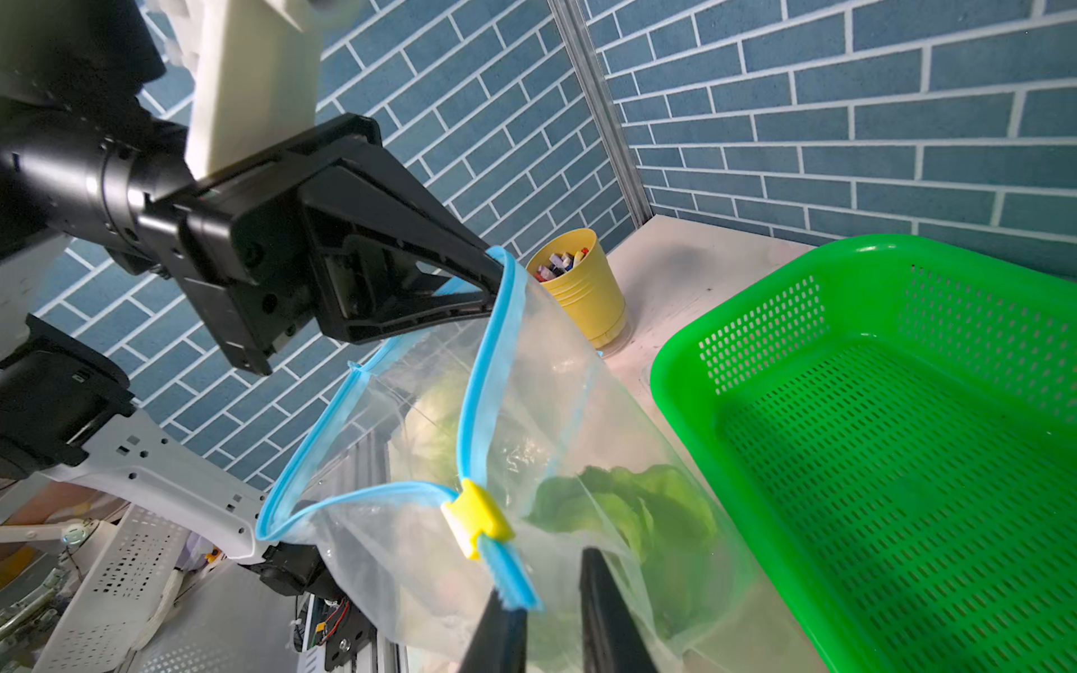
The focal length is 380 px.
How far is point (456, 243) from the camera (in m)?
0.14
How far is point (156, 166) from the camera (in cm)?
13.9
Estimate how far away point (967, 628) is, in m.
0.24
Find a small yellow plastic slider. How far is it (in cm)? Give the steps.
Location: (473, 512)
Edge pixels: (452, 530), (496, 504)
Size in the image = √((496 - 452)² + (530 - 504)²) = 51 px
True size ≈ 1.2 cm
Distance from the camera = focal length · true size / size in the image = 380 · 1.2 / 51 = 8.9 cm
